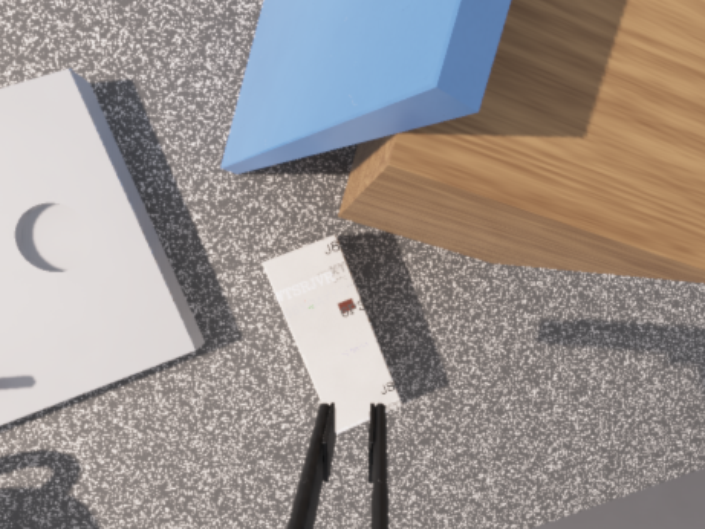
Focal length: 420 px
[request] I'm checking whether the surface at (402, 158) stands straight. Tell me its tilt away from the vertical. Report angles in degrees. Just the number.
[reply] 89
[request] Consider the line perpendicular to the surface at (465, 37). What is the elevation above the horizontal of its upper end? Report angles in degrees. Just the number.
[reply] 69
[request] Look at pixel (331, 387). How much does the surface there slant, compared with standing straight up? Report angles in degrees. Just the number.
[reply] 90
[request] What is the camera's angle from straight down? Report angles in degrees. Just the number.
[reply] 6
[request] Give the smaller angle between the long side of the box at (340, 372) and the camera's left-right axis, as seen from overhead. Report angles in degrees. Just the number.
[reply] 69
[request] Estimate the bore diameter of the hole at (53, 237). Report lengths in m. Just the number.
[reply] 0.04
